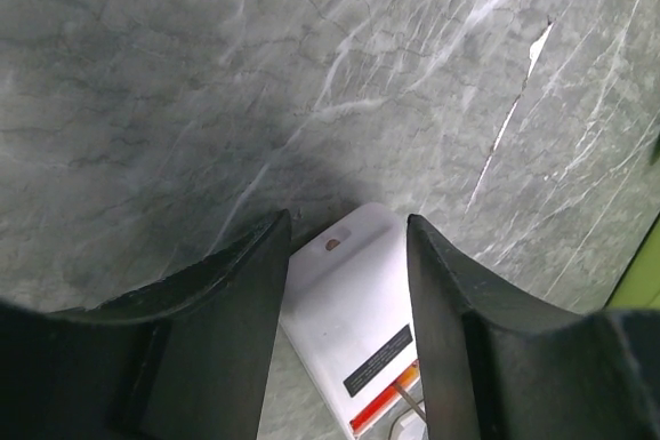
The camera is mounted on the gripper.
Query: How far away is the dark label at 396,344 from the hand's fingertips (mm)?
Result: roughly 58 millimeters
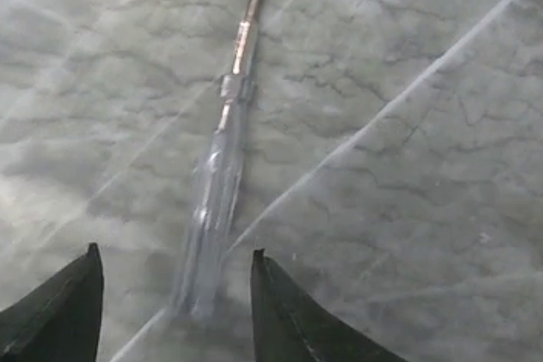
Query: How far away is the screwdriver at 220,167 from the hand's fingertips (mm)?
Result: roughly 42 millimeters
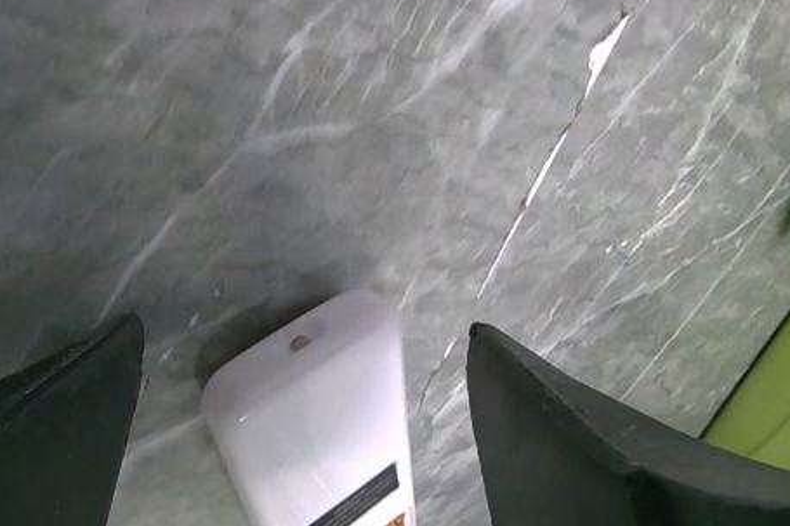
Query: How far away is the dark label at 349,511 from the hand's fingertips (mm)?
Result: roughly 86 millimeters
